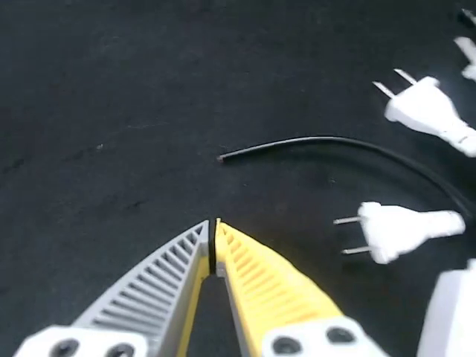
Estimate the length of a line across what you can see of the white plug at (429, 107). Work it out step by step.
True size ~ 2.0 cm
Endpoints: (419, 131), (438, 88)
Apparent size = sqrt((438 - 419)**2 + (131 - 88)**2) = 47 px
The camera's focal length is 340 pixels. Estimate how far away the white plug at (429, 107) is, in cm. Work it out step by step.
Distance = focal length * true size / apparent size = 340 * 2.0 / 47 = 14.5 cm
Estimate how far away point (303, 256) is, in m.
0.147
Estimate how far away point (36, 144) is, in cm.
17.2
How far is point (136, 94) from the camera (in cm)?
17.5
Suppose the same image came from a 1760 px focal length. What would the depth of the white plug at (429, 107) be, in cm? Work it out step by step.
Distance = focal length * true size / apparent size = 1760 * 2.0 / 47 = 74.9 cm
